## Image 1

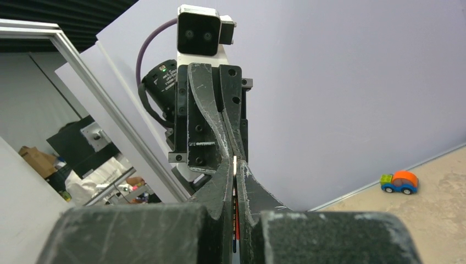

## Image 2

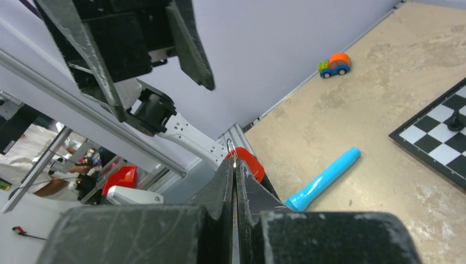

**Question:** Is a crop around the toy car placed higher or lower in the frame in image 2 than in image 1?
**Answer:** Higher.

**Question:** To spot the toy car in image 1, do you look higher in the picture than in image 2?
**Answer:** No.

